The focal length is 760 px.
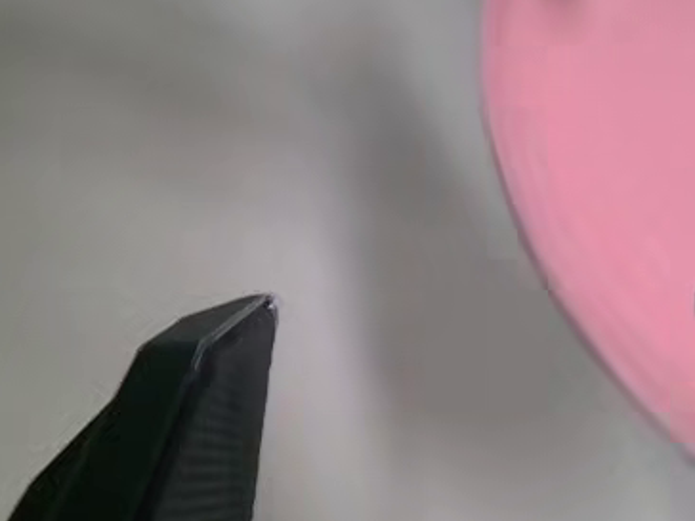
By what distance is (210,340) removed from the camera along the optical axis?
80 mm

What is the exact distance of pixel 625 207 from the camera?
0.569ft

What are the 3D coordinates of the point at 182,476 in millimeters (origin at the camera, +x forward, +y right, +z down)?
(67, -14, 19)

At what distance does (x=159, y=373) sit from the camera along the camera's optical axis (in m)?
0.074

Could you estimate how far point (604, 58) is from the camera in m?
0.189

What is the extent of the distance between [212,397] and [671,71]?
0.542ft

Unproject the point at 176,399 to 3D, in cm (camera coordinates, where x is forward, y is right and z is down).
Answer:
(7.1, -1.6, 1.3)

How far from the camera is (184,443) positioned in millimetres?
68

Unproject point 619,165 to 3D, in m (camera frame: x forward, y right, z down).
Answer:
(0.178, 0.066, -0.023)

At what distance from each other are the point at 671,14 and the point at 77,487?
19.4cm

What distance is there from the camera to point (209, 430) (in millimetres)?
74

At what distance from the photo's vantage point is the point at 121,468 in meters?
0.065

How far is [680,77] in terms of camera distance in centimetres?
19.2

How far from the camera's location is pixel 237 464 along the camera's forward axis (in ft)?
0.275
